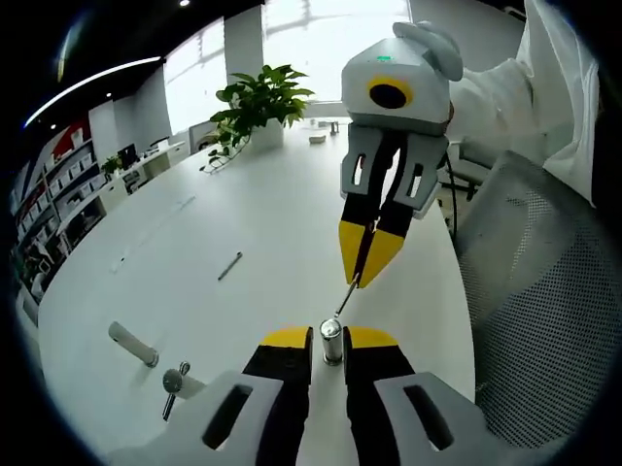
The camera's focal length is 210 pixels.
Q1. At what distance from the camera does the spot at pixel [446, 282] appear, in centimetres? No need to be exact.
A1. 21

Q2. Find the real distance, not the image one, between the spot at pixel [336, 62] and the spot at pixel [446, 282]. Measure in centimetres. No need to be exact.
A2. 249

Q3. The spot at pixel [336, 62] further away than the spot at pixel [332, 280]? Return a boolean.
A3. true

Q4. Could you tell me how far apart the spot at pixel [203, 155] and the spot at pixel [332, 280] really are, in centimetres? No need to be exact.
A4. 106

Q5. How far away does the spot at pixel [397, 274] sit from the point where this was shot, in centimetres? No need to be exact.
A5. 23

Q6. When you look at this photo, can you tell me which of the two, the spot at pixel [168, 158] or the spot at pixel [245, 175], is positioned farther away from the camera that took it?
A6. spot at pixel [168, 158]

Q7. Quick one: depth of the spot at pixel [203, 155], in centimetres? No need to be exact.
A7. 90

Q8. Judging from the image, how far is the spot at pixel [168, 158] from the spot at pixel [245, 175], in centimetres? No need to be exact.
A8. 282

